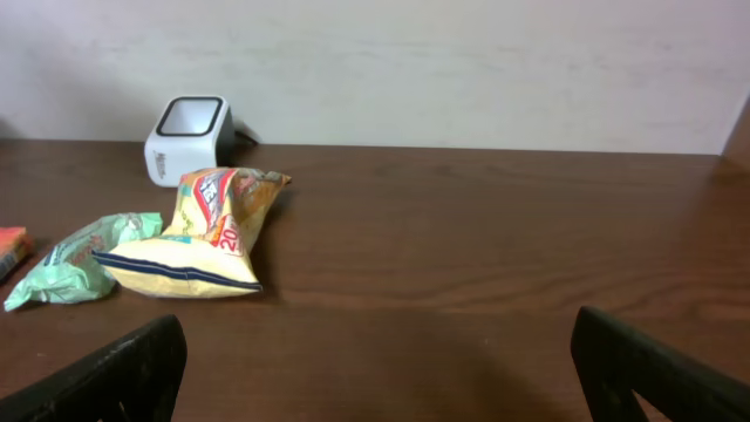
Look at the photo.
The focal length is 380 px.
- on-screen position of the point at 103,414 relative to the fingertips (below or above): Below
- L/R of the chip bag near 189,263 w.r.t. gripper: Left
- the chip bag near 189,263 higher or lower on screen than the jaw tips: Higher
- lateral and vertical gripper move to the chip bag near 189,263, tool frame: 5.5 inches left; 3.4 inches down
